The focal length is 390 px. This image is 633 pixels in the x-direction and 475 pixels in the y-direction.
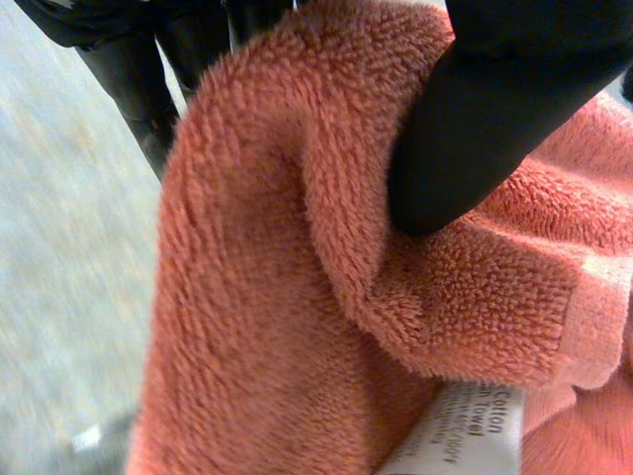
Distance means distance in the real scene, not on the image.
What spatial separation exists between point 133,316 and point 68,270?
0.12 meters

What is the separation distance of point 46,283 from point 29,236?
0.07 m

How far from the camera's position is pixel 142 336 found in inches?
24.20

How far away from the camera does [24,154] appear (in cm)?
54.4

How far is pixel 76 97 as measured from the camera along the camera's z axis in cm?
55.9

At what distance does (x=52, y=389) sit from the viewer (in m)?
0.58

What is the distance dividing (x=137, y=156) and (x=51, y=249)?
18.5cm

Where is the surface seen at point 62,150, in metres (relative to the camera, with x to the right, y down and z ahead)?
(-0.371, -0.131, 0.560)

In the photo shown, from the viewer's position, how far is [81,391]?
59.0cm

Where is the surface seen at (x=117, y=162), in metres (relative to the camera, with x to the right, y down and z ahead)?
(-0.304, -0.118, 0.585)

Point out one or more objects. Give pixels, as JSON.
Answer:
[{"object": "towel", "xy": [277, 316]}, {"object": "white label", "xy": [475, 435]}]

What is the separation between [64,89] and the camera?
1.813ft

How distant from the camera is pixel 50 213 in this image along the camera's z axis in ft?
1.84

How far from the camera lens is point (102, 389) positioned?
1.968 feet

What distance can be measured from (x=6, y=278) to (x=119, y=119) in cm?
28.0
